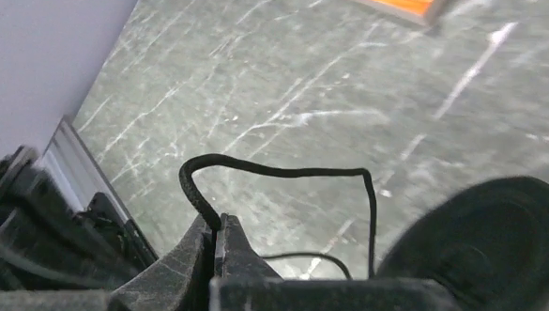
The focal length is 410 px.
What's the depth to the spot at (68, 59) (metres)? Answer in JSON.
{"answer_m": 0.654}

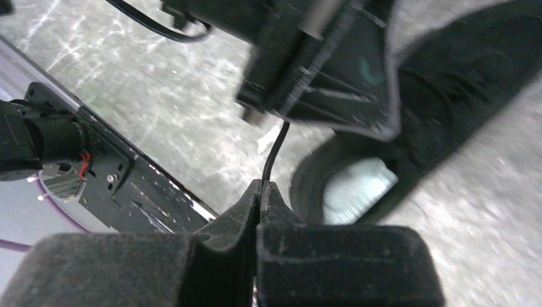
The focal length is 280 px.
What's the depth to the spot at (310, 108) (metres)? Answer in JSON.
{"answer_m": 0.149}

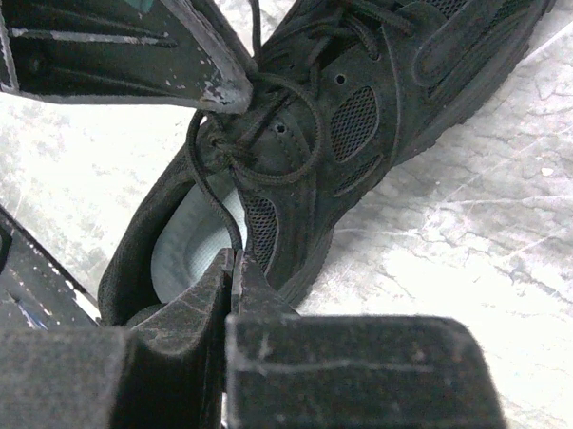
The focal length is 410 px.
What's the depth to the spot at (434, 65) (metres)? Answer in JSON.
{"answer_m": 0.164}

